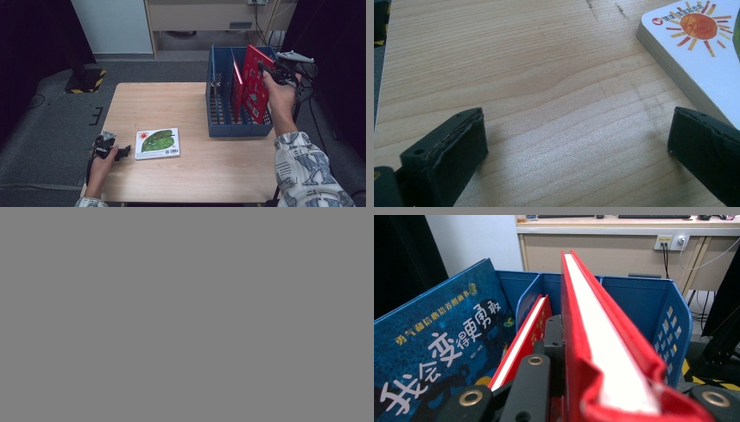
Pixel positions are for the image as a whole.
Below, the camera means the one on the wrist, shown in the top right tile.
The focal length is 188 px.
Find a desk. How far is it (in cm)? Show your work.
Pixel: (547, 86)
Edge pixels: (380, 103), (691, 103)
Apparent size = 691 − 380 = 311 px
True size ≈ 18.2 cm
Distance from the camera = focal length × true size / apparent size = 188 × 18.2 / 311 = 11.0 cm
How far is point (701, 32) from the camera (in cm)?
11.5
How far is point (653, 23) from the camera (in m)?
0.12
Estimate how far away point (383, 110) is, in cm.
10.8
